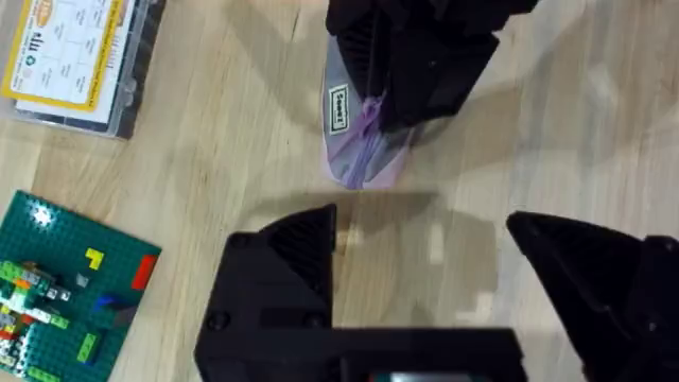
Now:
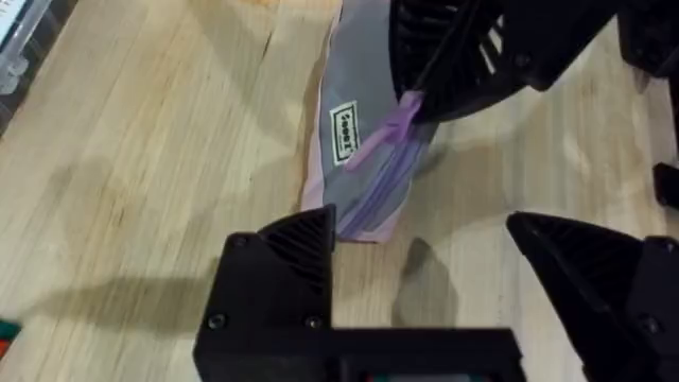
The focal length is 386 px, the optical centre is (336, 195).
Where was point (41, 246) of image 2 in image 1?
[164, 200]
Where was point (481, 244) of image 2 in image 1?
[488, 182]
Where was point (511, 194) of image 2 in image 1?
[528, 131]
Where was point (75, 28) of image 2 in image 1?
[161, 44]
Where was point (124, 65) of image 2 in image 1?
[194, 67]
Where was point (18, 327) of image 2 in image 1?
[160, 249]
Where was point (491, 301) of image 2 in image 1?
[493, 231]
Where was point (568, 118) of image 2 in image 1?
[612, 40]
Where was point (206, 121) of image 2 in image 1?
[253, 101]
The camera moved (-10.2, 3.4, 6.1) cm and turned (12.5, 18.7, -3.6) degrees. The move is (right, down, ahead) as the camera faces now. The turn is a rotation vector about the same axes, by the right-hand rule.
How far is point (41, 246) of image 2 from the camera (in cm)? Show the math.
In image 1: (164, 200)
Lens distortion: small
Without the rotation = (164, 200) rotated by (-12.5, -18.7, 3.6) degrees = (-32, 280)
Shift in x = -32 - 41 = -73 px
Pixels from centre = -32 - 336 = -368 px
Depth = (focal length * move right - pixels from centre * move ahead) / shift = (386 * (-10.2) - (-368) * 6.1) / (-73) = (-3937.2 - (-2244.8)) / (-73) = -1692.4 / (-73) = 23.2 cm
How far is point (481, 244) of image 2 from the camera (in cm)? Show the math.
In image 1: (488, 182)
Lens distortion: small
Without the rotation = (488, 182) rotated by (-12.5, -18.7, 3.6) degrees = (354, 271)
Shift in x = 354 - 481 = -127 px
Pixels from centre = 354 - 336 = 18 px
Depth = (focal length * move right - pixels from centre * move ahead) / shift = (386 * (-10.2) - 18 * 6.1) / (-127) = (-3937.2 - 109.8) / (-127) = -4047 / (-127) = 31.9 cm
